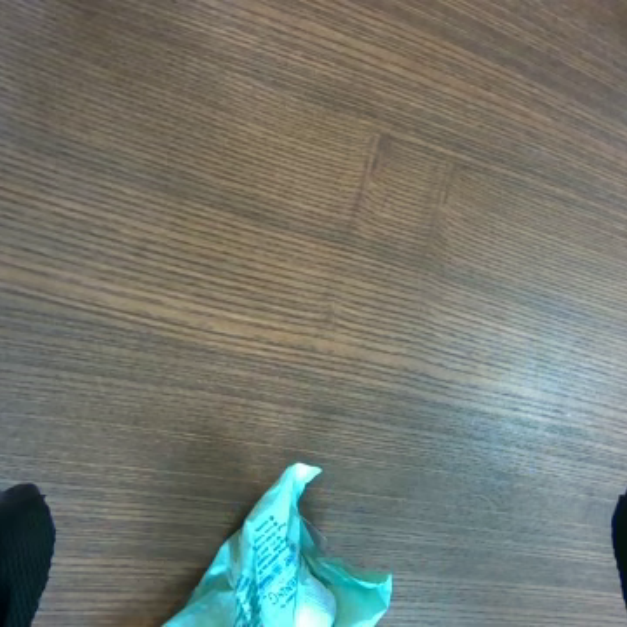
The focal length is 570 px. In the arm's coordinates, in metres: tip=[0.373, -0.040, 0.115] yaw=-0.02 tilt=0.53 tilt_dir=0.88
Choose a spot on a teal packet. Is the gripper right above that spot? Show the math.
Teal packet: pixel (274, 584)
Spot straight below the gripper: (218, 387)
Offset right in the image ≈ 0.012 m
Offset up in the image ≈ -0.061 m
Image right, in the arm's axes = (cos(yaw), sin(yaw)) = (cos(-0.02), sin(-0.02)) = (1.000, -0.020)
Image up, in the arm's axes = (-sin(yaw), cos(yaw)) = (0.020, 1.000)
Move = offset right · image right + offset up · image up = 0.012 · (1.000, -0.020) + (-0.061) · (0.020, 1.000) = (0.011, -0.061) m
Goal = tip + move = (0.373, -0.040) + (0.011, -0.061) = (0.384, -0.101) m
Distance to move = √(0.011² + (-0.061)²) = 0.062 m
Lined up (within 0.02 m)? 0.062 ≥ 0.02, so no
